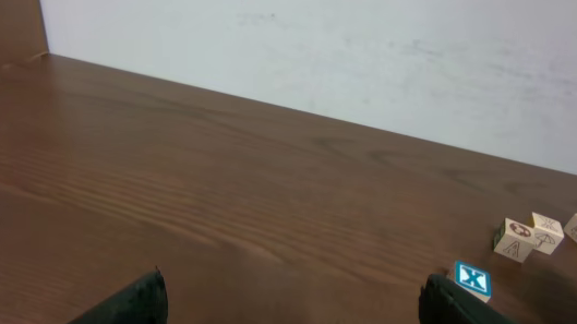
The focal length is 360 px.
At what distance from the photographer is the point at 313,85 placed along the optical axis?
1.947ft

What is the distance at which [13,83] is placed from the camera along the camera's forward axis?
53.9 cm

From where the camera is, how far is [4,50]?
1.889ft

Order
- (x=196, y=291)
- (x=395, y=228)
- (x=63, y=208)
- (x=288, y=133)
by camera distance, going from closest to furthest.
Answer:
1. (x=196, y=291)
2. (x=63, y=208)
3. (x=395, y=228)
4. (x=288, y=133)

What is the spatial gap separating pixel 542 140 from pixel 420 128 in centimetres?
19.4

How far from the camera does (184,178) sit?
0.406 m

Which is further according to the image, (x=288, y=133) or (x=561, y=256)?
(x=288, y=133)

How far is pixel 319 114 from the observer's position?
2.017 feet

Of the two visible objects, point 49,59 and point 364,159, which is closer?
point 364,159

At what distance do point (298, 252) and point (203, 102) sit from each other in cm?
34.5

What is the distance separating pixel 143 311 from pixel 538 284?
39.9cm

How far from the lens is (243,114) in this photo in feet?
1.882

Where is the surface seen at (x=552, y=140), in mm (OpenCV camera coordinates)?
(426, -35, 560)

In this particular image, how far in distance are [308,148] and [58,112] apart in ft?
1.135

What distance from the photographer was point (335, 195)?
42.2 cm

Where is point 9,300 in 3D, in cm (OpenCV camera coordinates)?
(-19.9, 9.9, 25.2)

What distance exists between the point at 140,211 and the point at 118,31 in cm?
40.8

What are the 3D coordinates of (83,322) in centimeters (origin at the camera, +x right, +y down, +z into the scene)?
(-3.8, 3.0, 6.6)

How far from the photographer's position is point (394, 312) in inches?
11.55

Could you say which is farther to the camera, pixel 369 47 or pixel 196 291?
pixel 369 47

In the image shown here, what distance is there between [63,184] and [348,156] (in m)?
0.349

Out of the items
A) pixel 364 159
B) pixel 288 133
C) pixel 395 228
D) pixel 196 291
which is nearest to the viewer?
pixel 196 291

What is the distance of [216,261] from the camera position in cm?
31.1
